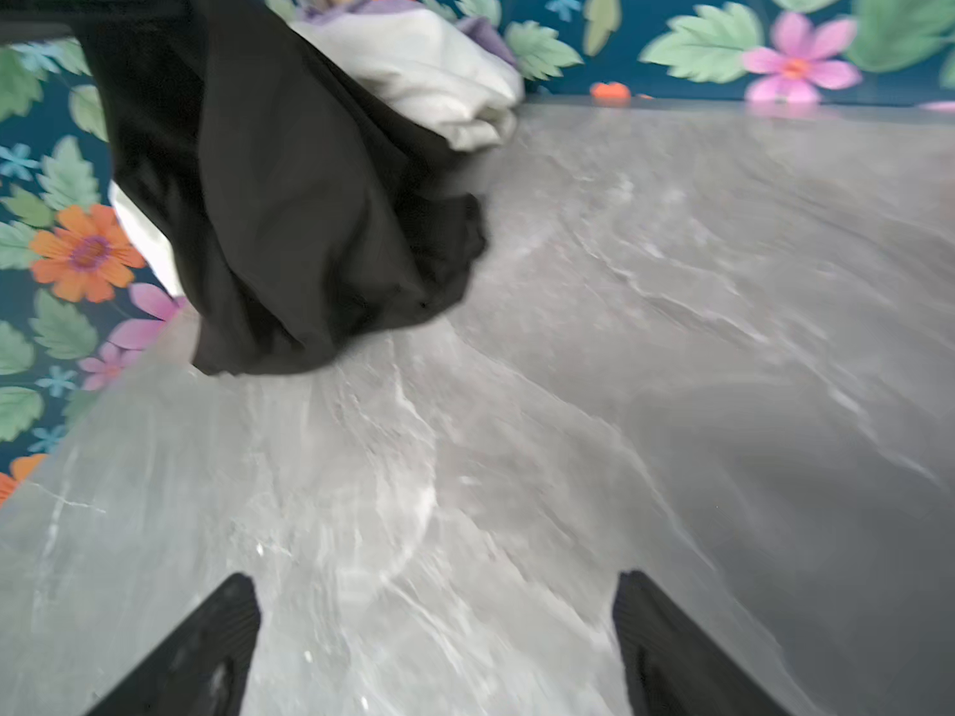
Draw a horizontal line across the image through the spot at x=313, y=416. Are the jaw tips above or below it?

below

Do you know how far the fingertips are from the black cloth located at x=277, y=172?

20.5 centimetres

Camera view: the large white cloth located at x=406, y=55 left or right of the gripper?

left

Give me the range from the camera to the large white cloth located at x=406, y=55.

32.0 centimetres

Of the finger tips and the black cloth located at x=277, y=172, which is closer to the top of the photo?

the black cloth located at x=277, y=172

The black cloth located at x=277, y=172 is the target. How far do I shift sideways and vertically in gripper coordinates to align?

7.7 centimetres to the left, 6.2 centimetres up

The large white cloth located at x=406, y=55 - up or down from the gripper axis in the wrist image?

up

